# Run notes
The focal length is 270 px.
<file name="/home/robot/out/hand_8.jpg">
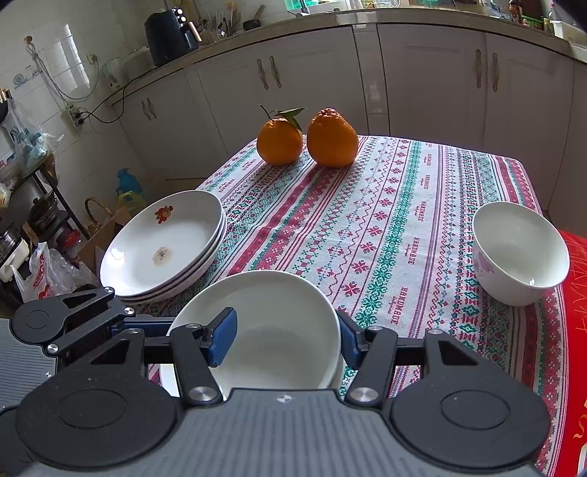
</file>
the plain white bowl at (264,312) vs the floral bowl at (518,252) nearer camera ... the plain white bowl
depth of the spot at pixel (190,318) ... 164 millimetres
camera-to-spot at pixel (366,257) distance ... 274 millimetres
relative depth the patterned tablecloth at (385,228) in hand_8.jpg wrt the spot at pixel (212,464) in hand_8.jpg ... 264 millimetres
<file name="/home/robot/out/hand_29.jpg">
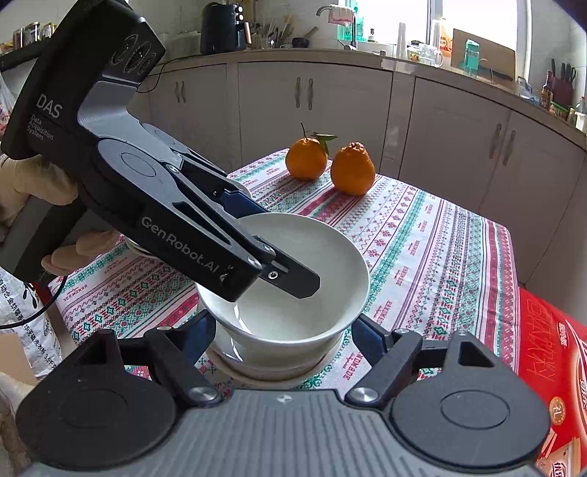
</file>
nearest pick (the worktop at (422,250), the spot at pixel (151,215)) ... the spot at pixel (151,215)
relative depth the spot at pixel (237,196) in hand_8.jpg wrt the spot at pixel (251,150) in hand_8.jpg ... -109 millimetres
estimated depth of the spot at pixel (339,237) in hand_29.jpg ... 187 millimetres
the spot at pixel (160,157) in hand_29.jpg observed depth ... 121 millimetres
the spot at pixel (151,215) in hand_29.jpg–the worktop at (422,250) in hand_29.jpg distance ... 373 millimetres
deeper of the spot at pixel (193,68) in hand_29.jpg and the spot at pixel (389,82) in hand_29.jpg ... the spot at pixel (193,68) in hand_29.jpg
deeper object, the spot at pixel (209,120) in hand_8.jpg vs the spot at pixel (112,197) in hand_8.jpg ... the spot at pixel (112,197) in hand_8.jpg
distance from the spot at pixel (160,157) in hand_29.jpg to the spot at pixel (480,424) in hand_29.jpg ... 155 millimetres
